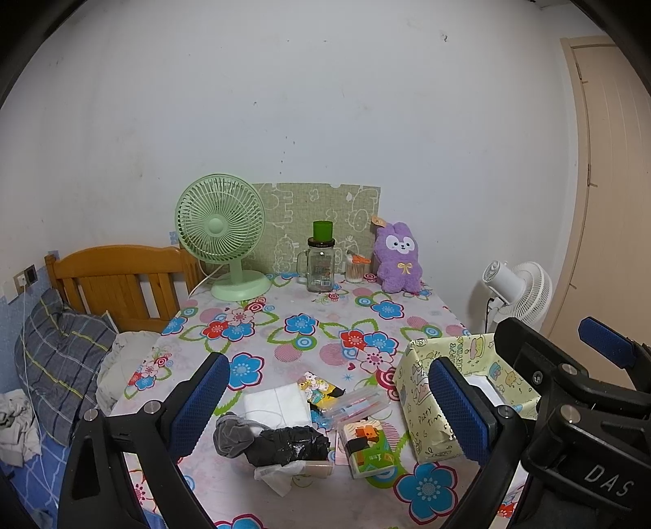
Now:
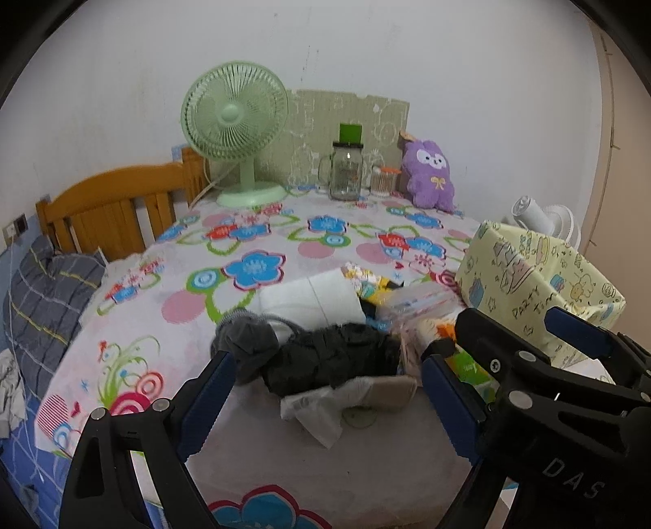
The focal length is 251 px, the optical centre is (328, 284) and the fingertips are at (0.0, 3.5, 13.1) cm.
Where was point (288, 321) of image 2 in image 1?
[260, 423]
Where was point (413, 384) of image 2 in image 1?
[331, 466]
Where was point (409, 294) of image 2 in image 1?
[346, 401]
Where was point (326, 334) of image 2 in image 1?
[281, 434]
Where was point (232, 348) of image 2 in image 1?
[226, 440]
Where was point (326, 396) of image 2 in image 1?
[278, 470]
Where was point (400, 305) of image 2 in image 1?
[337, 410]
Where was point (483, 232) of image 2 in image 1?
[408, 350]
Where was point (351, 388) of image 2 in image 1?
[293, 466]
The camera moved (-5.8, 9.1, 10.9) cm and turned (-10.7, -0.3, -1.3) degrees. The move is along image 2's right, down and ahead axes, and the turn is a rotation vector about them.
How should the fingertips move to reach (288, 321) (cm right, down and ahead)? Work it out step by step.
Match in image 1: (260, 423)
Lens distortion: too large to triangulate
Estimated depth ≈ 19.8 cm
Right of the camera = (x - centre x) × depth / focal length = (288 - 328) × 19.8 / 251 = -3.2 cm
Down from the camera = (y - centre y) × depth / focal length = (321 - 284) × 19.8 / 251 = 2.9 cm
From the fingertips = (right, down, depth) - fingertips = (-3.2, 2.9, 19.8) - (0.0, 3.5, 13.1) = (-3.2, -0.6, 6.7) cm
If I closed now, would that point be between the fingertips? no
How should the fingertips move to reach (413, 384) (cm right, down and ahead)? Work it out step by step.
Match in image 1: (331, 466)
Lens distortion: too large to triangulate
Estimated depth ≈ 15.5 cm
Right of the camera ≈ 5.8 cm
Down from the camera ≈ 6.8 cm
From the fingertips = (right, down, depth) - fingertips = (5.8, 6.8, 15.5) - (0.0, 3.5, 13.1) = (5.8, 3.3, 2.4) cm
If I closed now, would that point be between the fingertips? no
